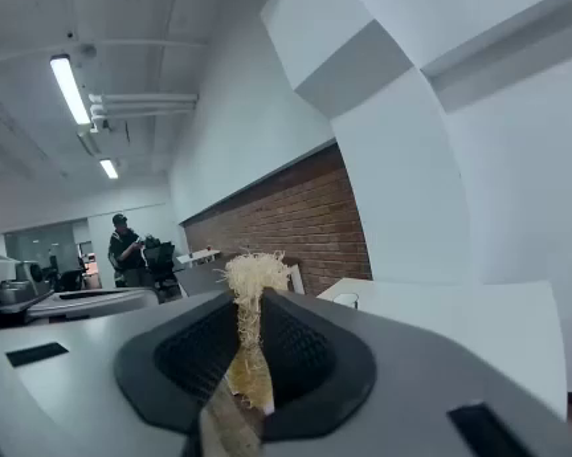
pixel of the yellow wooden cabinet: Not in the image
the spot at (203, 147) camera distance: 2.11 m
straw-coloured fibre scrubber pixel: (253, 281)
